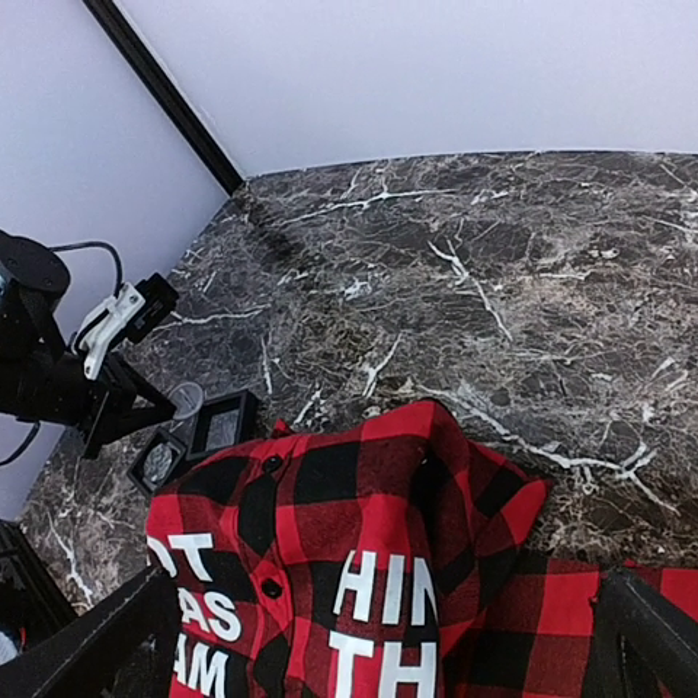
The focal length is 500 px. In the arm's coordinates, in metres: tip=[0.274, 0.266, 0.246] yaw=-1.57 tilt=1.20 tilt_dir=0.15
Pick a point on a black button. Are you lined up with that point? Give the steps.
Black button: pixel (271, 588)
Going straight down, the gripper lands at: (531, 664)
Offset right in the picture ≈ -0.135 m
Offset up in the picture ≈ 0.047 m
Picture right, in the arm's axes = (cos(yaw), sin(yaw)) = (cos(-1.57), sin(-1.57)) = (0.001, -1.000)
Picture up, in the arm's axes = (-sin(yaw), cos(yaw)) = (1.000, 0.001)
Move = offset right × picture right + offset up × picture up = -0.135 × (0.001, -1.000) + 0.047 × (1.000, 0.001) = (0.047, 0.135) m
Goal = tip + move = (0.274, 0.266) + (0.047, 0.135) = (0.321, 0.401) m
Length of the move = √(0.047² + 0.135²) = 0.143 m
Lined up (within 0.02 m)? 0.143 ≥ 0.02, so no
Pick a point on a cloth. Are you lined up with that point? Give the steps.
Cloth: pixel (351, 563)
Going straight down, the gripper lands at: (531, 664)
Offset right in the picture ≈ -0.073 m
Offset up in the picture ≈ 0.052 m
Picture right, in the arm's axes = (cos(yaw), sin(yaw)) = (cos(-1.57), sin(-1.57)) = (0.001, -1.000)
Picture up, in the arm's axes = (-sin(yaw), cos(yaw)) = (1.000, 0.001)
Move = offset right × picture right + offset up × picture up = -0.073 × (0.001, -1.000) + 0.052 × (1.000, 0.001) = (0.052, 0.073) m
Goal = tip + move = (0.274, 0.266) + (0.052, 0.073) = (0.326, 0.339) m
Length of the move = √(0.052² + 0.073²) = 0.090 m
Lined up (within 0.02 m)? 0.090 ≥ 0.02, so no
